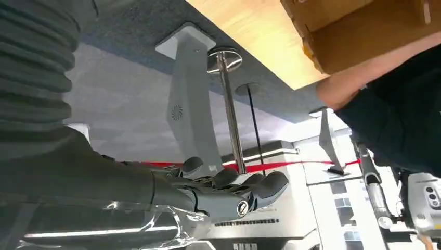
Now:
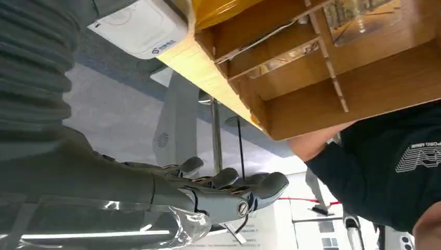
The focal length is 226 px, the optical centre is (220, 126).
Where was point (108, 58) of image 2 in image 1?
[110, 32]
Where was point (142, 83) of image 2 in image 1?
[147, 57]
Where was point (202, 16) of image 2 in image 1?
out of view
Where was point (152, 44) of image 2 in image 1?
out of view
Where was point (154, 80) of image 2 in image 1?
[159, 53]
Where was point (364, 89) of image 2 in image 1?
out of view
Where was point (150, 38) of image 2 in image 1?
out of view
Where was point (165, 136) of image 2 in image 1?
[179, 109]
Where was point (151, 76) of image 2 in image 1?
[156, 49]
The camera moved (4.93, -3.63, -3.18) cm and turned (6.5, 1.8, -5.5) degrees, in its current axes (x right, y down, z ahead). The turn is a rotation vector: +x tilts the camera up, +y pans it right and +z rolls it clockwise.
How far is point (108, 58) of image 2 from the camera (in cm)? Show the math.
Match in image 1: (110, 32)
Lens distortion: small
Corrected for the turn = (110, 32) rotated by (-6.5, -1.8, 5.5) degrees = (114, 50)
Disparity in y = 50 - 58 = -8 px, too small to triangulate
Depth by eye: about 126.8 cm
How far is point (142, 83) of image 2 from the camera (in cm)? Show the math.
Match in image 1: (147, 57)
Lens distortion: small
Corrected for the turn = (147, 57) rotated by (-6.5, -1.8, 5.5) degrees = (147, 77)
Disparity in y = 77 - 83 = -6 px, too small to triangulate
Depth by eye: about 153.0 cm
